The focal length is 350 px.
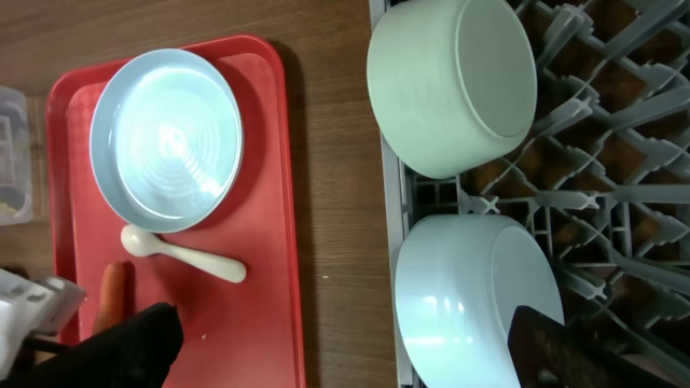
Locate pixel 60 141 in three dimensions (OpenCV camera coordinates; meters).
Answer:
(-0.326, -0.060, 0.402)

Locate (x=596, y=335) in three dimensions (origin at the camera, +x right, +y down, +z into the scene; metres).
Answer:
(0.198, 0.111, 0.269)

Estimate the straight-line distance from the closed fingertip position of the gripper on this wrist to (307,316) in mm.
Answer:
253

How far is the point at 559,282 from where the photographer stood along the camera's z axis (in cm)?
26.4

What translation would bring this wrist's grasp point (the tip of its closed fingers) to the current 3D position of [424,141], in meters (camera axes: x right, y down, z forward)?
(0.046, -0.063, 0.100)

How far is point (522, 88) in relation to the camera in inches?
8.20

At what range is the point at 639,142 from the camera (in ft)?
0.827

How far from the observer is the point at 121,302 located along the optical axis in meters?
0.376

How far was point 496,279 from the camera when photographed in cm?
17.5

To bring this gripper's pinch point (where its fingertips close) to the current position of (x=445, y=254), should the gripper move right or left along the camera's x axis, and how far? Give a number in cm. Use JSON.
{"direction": "right", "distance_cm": 5.6}

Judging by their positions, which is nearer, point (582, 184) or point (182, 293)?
point (582, 184)

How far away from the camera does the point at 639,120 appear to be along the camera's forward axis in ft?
0.760

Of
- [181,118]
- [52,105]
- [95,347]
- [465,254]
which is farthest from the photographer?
[52,105]

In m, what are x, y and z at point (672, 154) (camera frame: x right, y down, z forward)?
(0.222, -0.026, 0.233)

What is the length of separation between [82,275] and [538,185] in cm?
48.4

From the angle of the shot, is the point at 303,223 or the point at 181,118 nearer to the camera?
the point at 303,223

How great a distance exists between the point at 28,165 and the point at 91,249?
0.135 m

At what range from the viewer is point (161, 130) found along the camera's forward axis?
369 mm

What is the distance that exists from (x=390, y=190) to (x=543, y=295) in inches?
4.30

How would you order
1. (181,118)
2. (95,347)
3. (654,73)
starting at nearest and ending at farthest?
(95,347), (654,73), (181,118)

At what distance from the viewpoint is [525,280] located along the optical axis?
0.194 meters

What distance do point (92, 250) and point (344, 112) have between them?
330mm

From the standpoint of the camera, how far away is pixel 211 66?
33.2 cm

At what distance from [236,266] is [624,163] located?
0.342 meters

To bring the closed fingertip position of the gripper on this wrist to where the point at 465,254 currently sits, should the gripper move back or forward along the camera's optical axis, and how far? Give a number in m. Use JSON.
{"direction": "forward", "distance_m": 0.087}

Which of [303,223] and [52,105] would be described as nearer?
[303,223]

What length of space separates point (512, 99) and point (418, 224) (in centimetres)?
9.1
